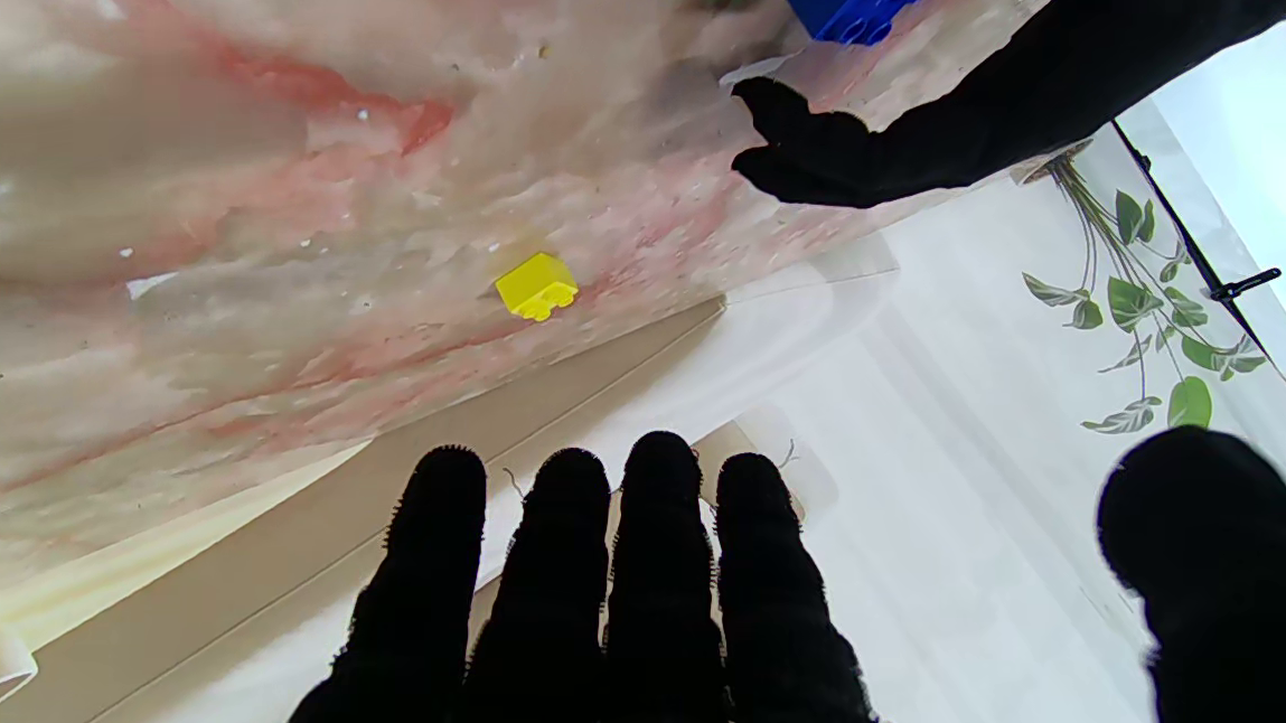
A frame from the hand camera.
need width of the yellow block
Around 1.5 inches

